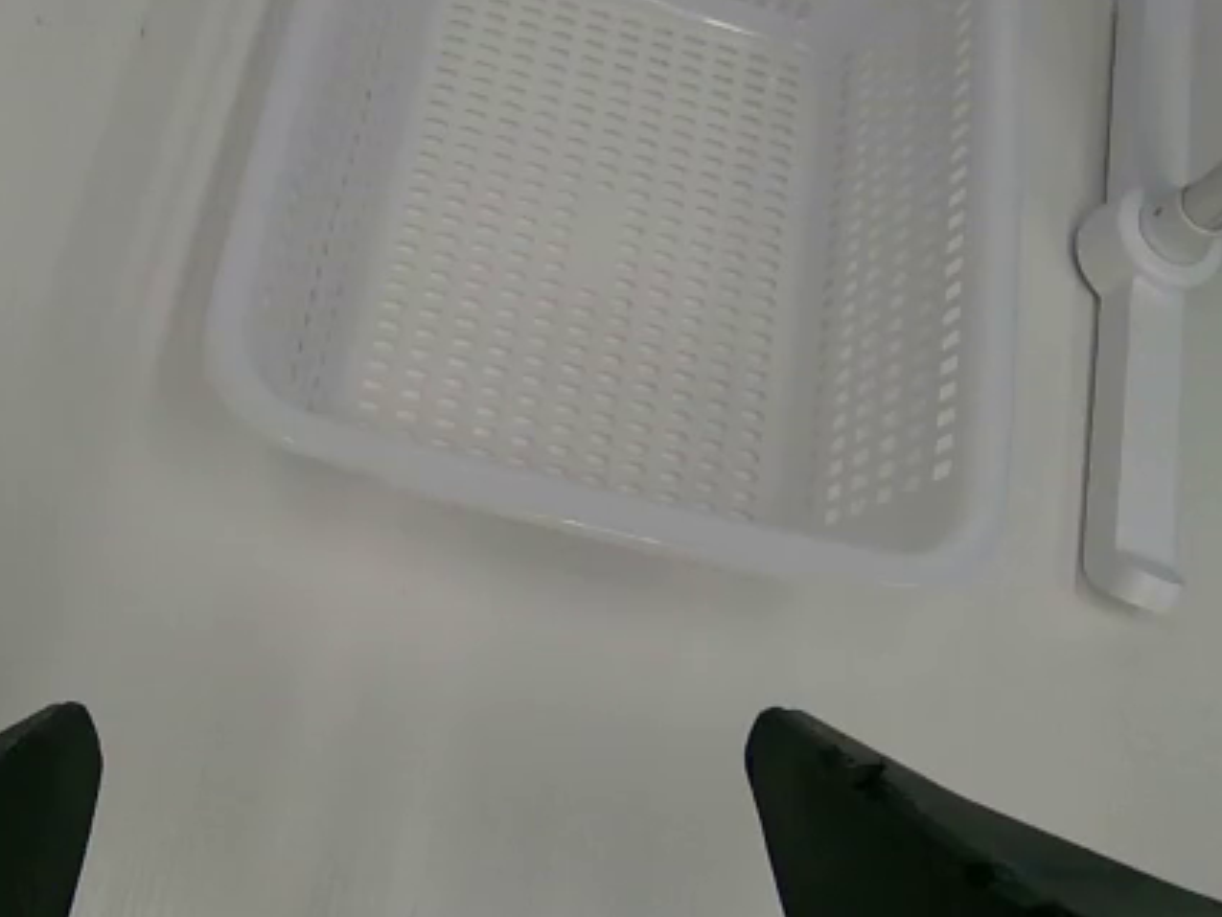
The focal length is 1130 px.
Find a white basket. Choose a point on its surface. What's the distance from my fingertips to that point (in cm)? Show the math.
Where the fingertips would meet: at (432, 739), depth: about 14.9 cm
White basket: at (625, 237), depth: about 49.2 cm
Forward = object depth - fingertip depth = 49.2 - 14.9 = 34.3 cm
Right of the fingertips: about 8.0 cm
Down from the fingertips: about -17.6 cm
Distance = sqrt(forward^2 + right^2 + down^2) = sqrt(34.3^2 + 8.0^2 + (-17.6)^2) = 39.4 cm
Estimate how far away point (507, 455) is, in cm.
45.2
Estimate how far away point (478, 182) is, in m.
0.488
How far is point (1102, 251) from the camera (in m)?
0.517
